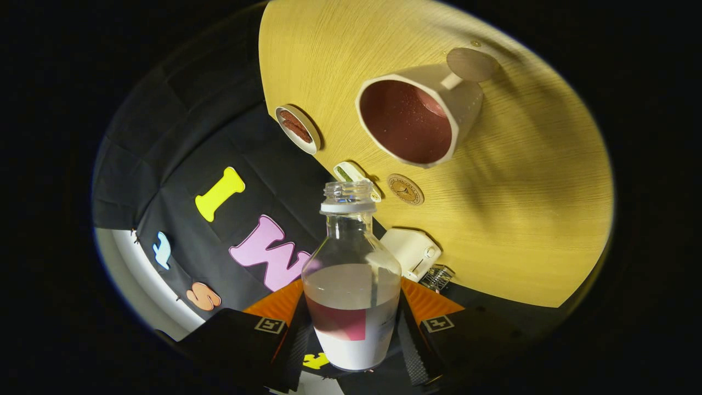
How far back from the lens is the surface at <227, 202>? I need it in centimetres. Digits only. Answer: 68.1
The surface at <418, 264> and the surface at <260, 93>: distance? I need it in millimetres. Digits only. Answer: 1194
